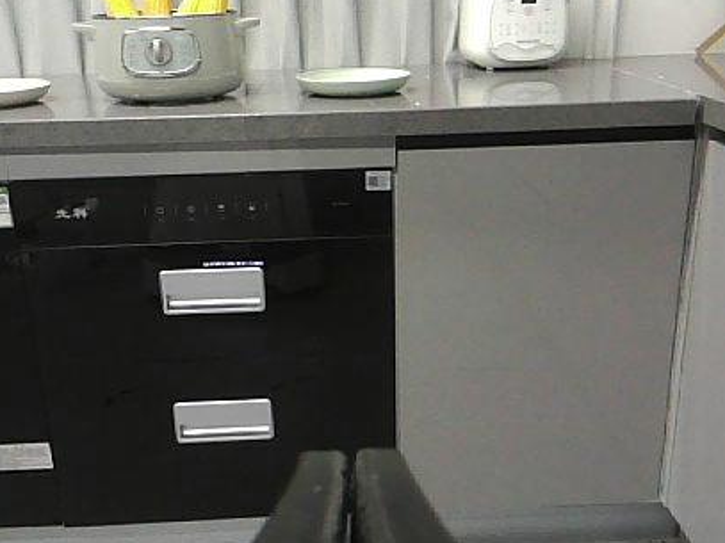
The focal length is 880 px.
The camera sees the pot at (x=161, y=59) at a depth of 4 ft.
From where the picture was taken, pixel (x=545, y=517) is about 5 ft away.
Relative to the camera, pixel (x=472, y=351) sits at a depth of 5 ft.
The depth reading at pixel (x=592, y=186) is 4 ft.
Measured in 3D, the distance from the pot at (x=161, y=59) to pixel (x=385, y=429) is 2 ft.
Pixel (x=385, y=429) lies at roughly 5 ft from the camera.
